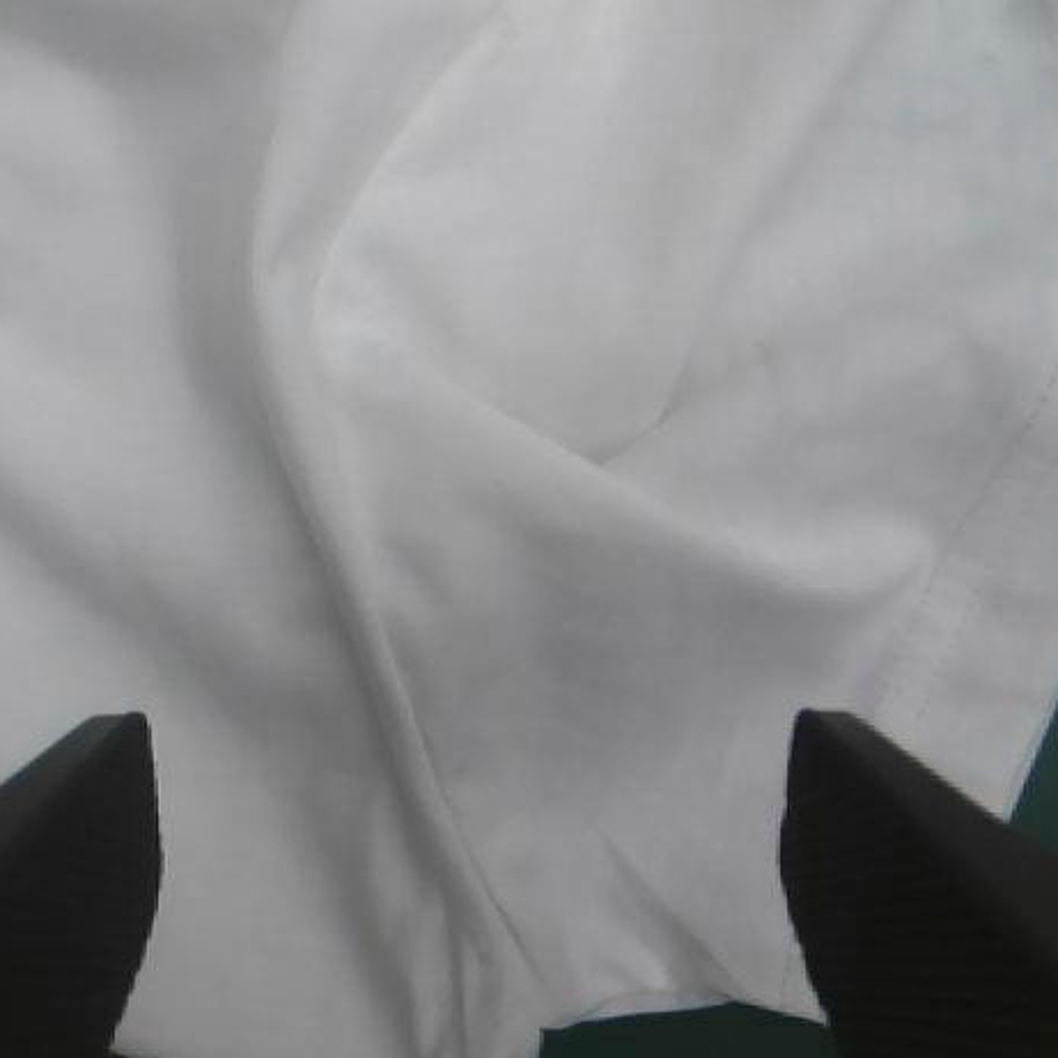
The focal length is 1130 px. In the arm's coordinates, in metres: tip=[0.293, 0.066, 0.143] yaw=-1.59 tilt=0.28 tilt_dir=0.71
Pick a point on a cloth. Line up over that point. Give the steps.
Cloth: at (464, 405)
Spot straight below the gripper: (536, 621)
Offset right in the image ≈ -0.013 m
Offset up in the image ≈ 0.037 m
Image right, in the arm's axes = (cos(yaw), sin(yaw)) = (cos(-1.59), sin(-1.59)) = (-0.019, -1.000)
Image up, in the arm's axes = (-sin(yaw), cos(yaw)) = (1.000, -0.019)
Move = offset right × image right + offset up × image up = -0.013 × (-0.019, -1.000) + 0.037 × (1.000, -0.019) = (0.037, 0.012) m
Goal = tip + move = (0.293, 0.066) + (0.037, 0.012) = (0.330, 0.078) m
Distance to move = √(0.037² + 0.012²) = 0.039 m
Lined up to begin with (within 0.02 m)? 0.039 ≥ 0.02, so no
